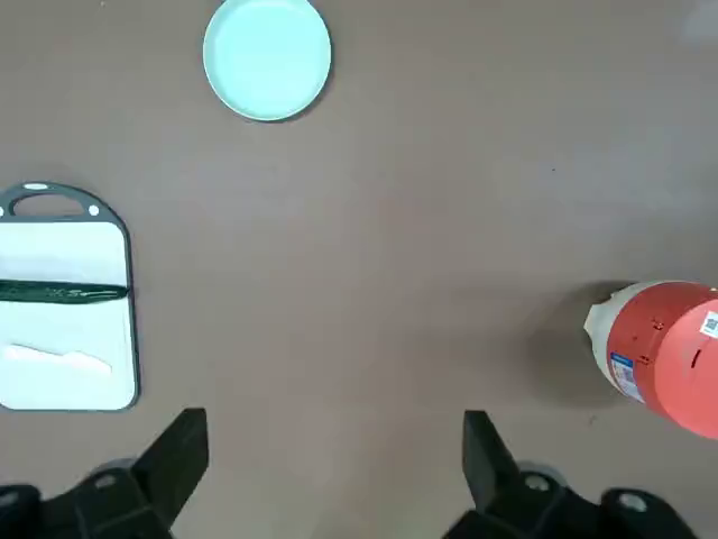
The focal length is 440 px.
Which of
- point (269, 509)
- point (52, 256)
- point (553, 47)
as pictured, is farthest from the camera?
point (269, 509)

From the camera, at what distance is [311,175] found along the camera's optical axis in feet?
2.149

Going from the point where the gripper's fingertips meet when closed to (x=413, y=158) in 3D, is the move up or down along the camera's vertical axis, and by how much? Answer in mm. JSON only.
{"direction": "up", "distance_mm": 224}

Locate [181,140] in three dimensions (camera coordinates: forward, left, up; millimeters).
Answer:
(655, 272, 204)

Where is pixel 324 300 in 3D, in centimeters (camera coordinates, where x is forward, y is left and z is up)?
(67.7, 5.6, -3.8)

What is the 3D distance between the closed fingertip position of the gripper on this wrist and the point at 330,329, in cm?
52.9

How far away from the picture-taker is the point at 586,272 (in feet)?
2.161

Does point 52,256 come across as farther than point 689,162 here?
Yes

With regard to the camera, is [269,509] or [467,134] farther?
[269,509]

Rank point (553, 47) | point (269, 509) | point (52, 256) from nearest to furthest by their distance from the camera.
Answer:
point (553, 47) < point (52, 256) < point (269, 509)

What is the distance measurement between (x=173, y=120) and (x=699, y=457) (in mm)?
974

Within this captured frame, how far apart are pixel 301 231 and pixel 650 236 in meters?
0.526

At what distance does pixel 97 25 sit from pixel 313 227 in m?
0.437

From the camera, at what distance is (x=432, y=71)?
0.631m

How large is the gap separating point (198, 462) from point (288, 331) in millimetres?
554

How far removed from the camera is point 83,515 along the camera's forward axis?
0.087 metres

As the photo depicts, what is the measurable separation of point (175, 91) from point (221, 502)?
0.662m

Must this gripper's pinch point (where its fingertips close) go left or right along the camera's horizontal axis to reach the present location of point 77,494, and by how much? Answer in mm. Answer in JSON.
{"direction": "left", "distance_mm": 53}

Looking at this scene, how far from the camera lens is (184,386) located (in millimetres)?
702

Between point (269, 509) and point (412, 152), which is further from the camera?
point (269, 509)

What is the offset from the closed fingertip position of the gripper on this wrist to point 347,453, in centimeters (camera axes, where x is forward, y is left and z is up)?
(55.0, 1.4, -23.8)

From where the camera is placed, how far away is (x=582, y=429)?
68.8 cm

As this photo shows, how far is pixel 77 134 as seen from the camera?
65.9 centimetres

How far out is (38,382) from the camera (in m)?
0.703

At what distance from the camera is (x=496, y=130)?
0.638m

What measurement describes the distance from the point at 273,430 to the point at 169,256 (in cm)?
32.3

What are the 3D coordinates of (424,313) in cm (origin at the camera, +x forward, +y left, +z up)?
(67.5, -9.8, -5.9)
